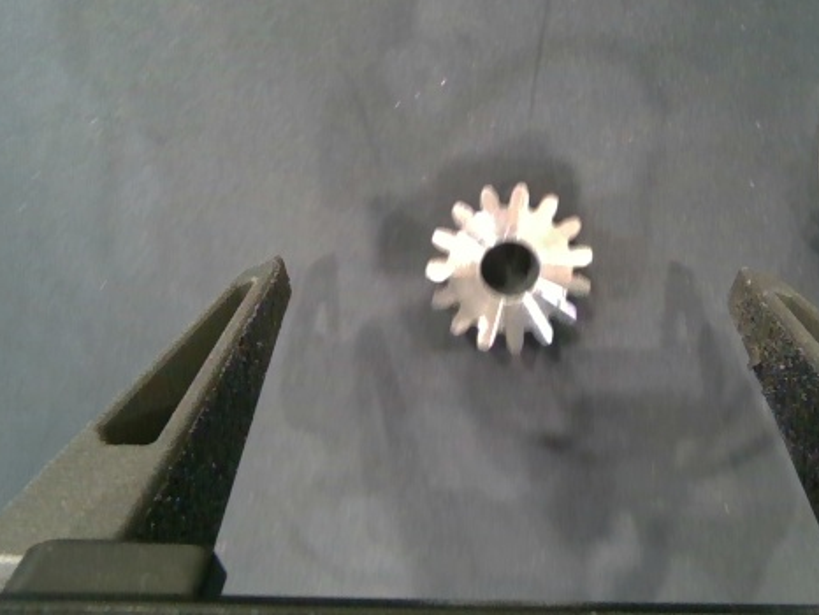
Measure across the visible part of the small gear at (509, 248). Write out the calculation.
True size ≈ 3.8 cm
Edges: (504, 334), (513, 188)
Size in pixels = sqrt((513 - 504)^2 + (334 - 188)^2) = 146 px
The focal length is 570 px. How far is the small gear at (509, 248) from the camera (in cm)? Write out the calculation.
Depth = focal length * true size / size in pixels = 570 * 3.8 / 146 = 14.8 cm
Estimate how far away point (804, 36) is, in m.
0.160
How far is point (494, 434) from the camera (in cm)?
17.9
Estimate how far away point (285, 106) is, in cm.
16.2
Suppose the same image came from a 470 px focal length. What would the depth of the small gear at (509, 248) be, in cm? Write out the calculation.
Depth = focal length * true size / size in pixels = 470 * 3.8 / 146 = 12.2 cm
